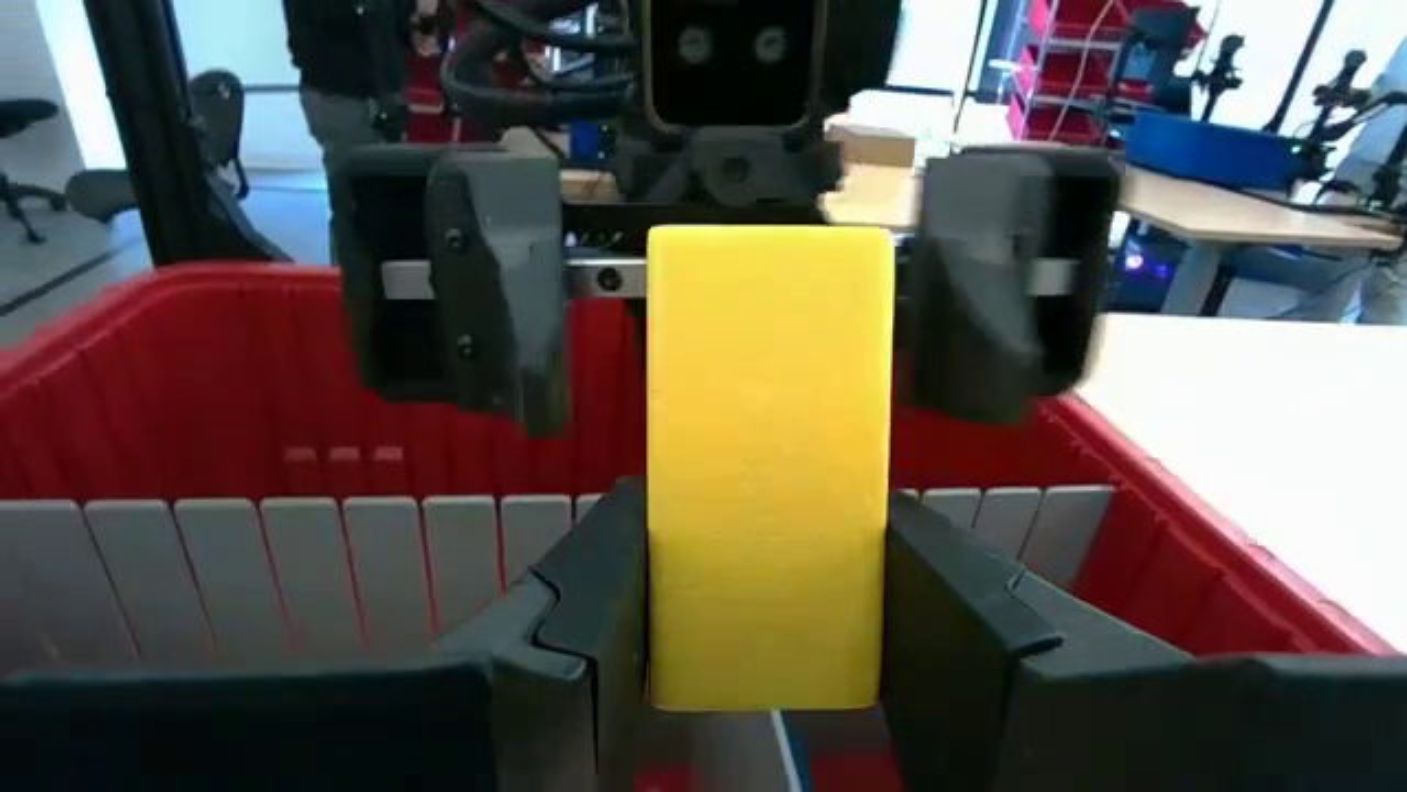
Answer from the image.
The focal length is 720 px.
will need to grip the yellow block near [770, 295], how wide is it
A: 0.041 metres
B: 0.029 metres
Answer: B
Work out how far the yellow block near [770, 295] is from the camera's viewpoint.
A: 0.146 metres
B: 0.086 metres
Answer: B
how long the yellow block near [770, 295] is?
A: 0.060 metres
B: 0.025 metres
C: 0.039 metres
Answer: A
